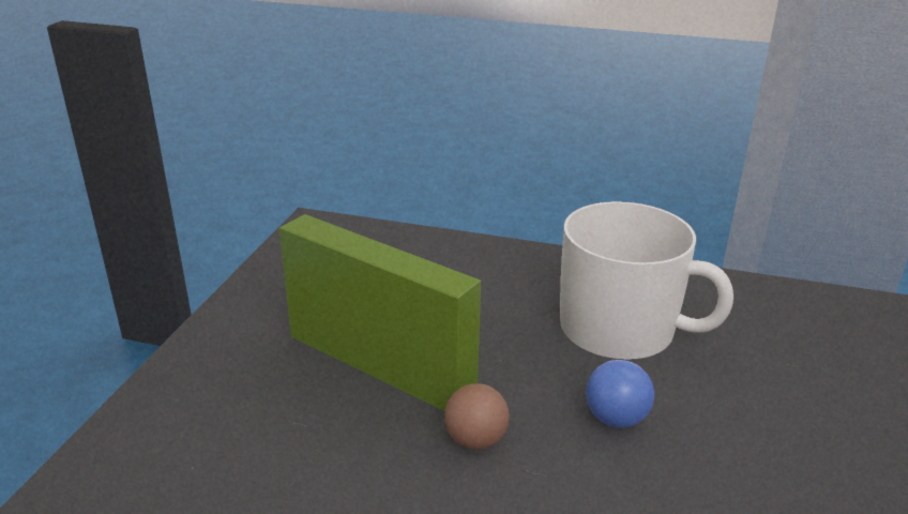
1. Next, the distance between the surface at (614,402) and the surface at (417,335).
13.0 centimetres.
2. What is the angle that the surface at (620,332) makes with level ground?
87 degrees.
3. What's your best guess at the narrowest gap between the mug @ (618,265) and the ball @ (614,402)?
4.2 centimetres.
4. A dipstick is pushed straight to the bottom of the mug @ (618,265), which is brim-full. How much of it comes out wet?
7.8 centimetres.
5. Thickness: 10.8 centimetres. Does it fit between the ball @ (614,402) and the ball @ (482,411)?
No.
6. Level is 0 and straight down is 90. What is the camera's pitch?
30 degrees.
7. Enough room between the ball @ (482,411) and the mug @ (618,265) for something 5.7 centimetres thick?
Yes.
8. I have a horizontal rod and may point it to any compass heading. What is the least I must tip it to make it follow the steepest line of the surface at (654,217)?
90 degrees.
